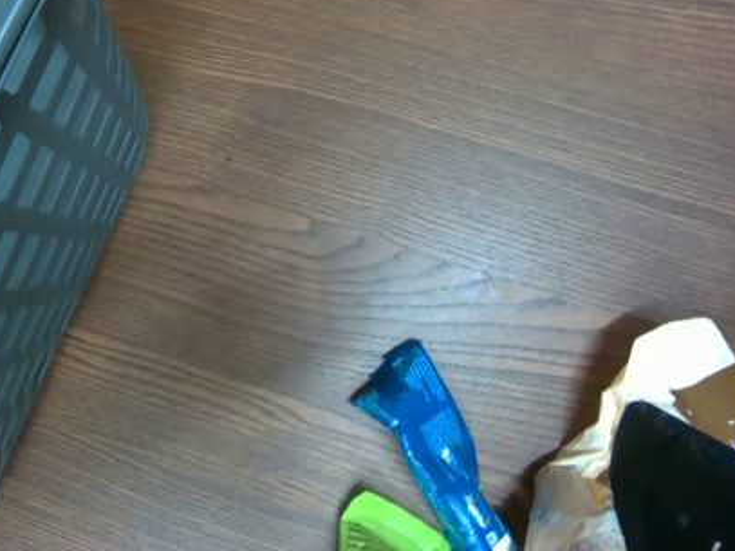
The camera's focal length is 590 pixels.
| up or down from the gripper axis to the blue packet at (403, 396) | down |
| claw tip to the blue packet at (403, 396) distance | 30.1 centimeters |
